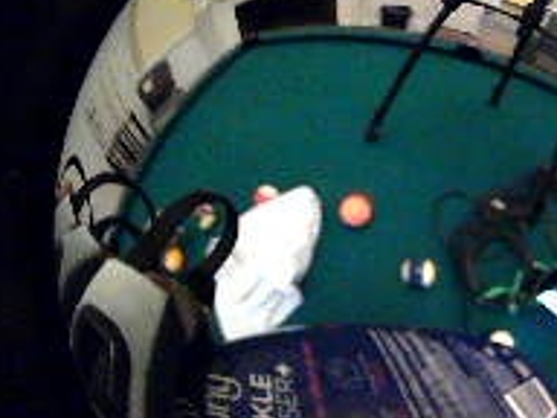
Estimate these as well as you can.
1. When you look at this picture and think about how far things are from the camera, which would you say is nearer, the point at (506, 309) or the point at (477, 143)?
It looks like the point at (506, 309) is nearer.
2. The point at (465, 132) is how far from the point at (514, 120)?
My estimate is 188 mm.
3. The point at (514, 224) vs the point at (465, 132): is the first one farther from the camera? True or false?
False
